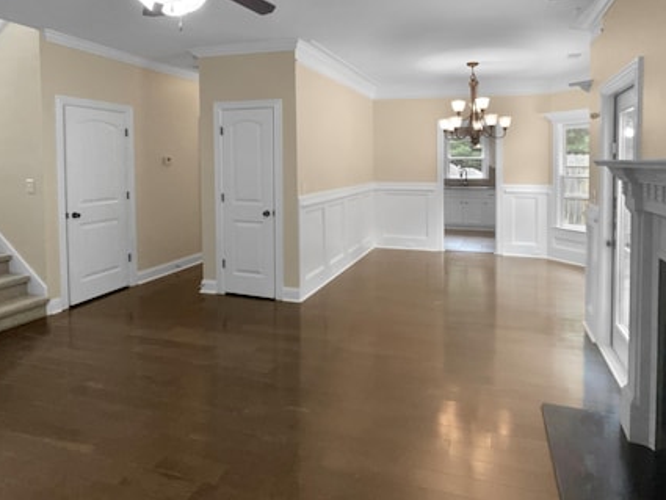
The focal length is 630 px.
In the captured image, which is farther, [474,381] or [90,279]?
[90,279]

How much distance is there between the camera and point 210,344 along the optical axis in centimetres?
485

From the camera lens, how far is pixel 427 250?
402 inches

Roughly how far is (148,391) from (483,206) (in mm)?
10040

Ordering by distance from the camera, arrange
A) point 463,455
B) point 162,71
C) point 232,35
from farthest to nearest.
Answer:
point 162,71, point 232,35, point 463,455

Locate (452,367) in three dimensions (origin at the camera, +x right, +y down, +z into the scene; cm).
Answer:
(81, 81, 440)

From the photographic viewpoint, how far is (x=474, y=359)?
459 centimetres

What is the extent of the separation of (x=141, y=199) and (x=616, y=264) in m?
4.90

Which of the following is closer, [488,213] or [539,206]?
[539,206]

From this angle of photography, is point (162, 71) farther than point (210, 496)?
Yes

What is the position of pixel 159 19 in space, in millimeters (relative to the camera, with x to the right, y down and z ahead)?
(-1478, -1952, 5255)

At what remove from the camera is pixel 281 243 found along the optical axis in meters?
6.48

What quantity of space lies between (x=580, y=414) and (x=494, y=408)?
45 centimetres

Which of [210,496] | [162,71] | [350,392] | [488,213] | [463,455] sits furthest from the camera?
[488,213]

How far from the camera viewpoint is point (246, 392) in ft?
12.6

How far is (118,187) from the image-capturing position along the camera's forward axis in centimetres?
664

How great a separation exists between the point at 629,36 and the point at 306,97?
3.24 m

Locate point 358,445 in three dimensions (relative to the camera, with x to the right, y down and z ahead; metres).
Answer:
(0.12, 0.99, 3.14)

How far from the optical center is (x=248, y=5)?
340 cm

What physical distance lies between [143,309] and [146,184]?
6.06 feet

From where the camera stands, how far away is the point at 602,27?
504 centimetres

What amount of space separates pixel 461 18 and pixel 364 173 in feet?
14.1

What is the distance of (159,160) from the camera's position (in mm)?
7396
